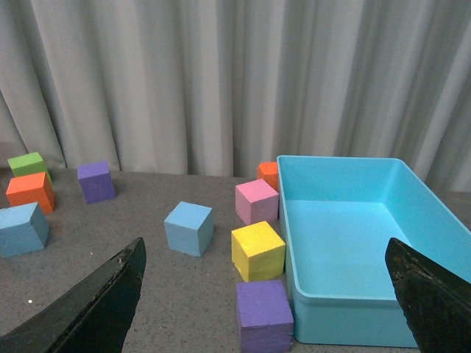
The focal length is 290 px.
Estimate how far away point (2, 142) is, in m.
0.70
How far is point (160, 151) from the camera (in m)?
0.69
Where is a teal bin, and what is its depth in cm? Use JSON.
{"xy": [353, 247], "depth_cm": 49.7}
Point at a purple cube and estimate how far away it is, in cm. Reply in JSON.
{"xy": [264, 314], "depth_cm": 32.0}
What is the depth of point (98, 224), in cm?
55.1
